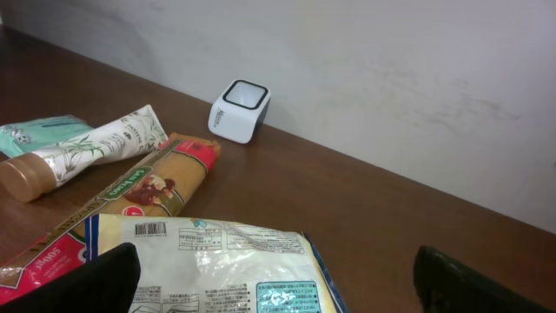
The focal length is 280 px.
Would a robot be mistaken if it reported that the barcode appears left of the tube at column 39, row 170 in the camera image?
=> Yes.
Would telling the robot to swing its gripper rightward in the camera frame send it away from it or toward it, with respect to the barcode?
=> Away from it.
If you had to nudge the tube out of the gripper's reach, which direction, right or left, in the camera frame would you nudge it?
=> Left.
